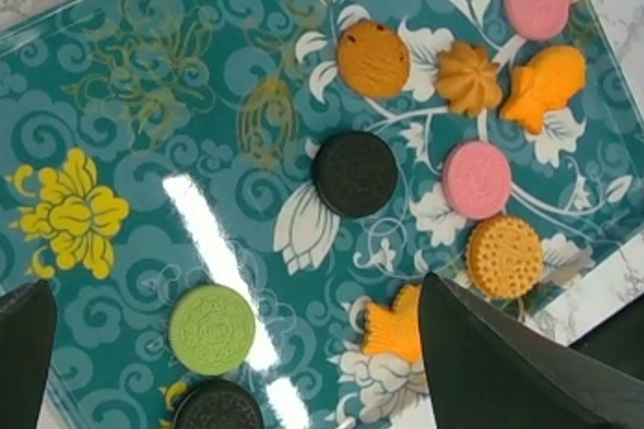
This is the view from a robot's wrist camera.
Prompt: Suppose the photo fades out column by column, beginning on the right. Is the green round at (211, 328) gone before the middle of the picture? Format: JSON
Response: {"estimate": "no"}

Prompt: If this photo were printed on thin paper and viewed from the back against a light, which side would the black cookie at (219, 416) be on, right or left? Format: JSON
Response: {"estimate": "right"}

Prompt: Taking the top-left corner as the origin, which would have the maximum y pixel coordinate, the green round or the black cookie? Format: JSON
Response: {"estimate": "the black cookie"}

